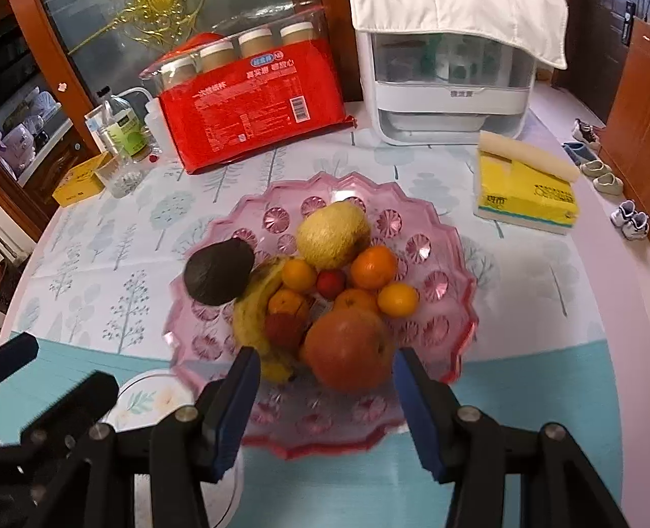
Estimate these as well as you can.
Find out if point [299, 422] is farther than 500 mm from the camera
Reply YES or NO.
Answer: NO
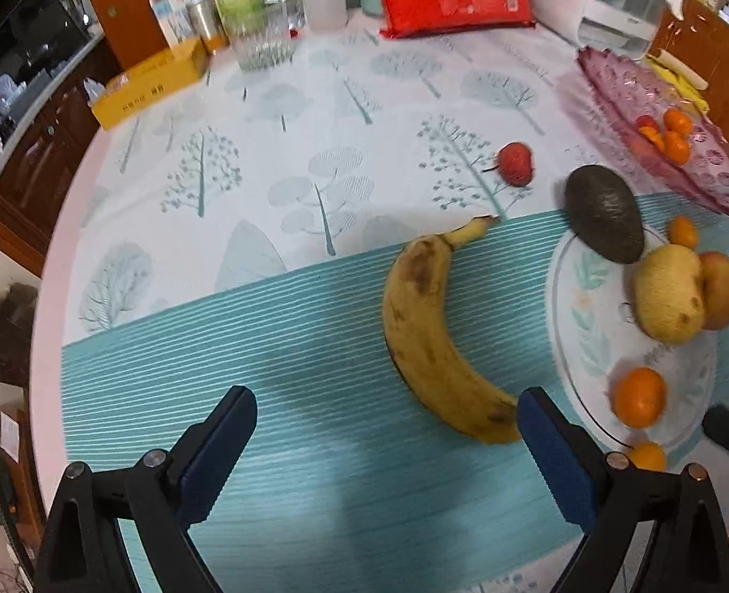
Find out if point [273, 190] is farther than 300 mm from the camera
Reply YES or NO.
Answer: NO
